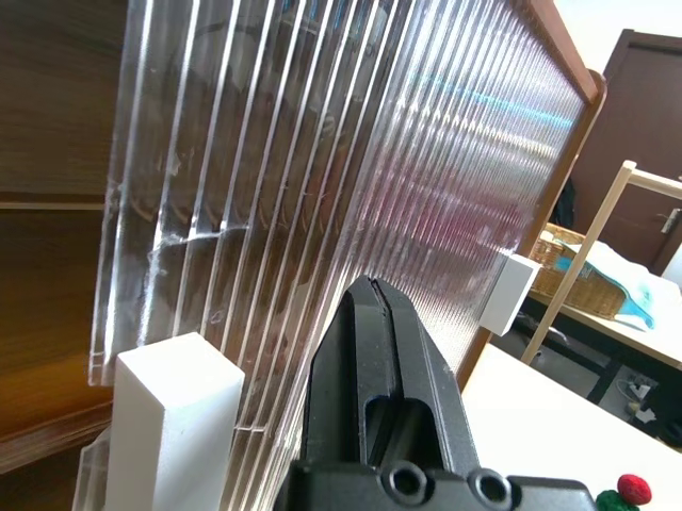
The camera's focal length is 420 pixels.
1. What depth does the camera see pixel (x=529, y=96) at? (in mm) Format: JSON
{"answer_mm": 184}
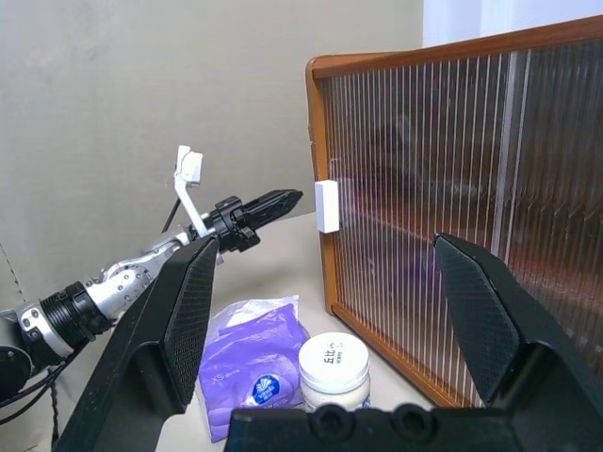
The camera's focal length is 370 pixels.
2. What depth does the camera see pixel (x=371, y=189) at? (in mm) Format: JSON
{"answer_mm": 352}
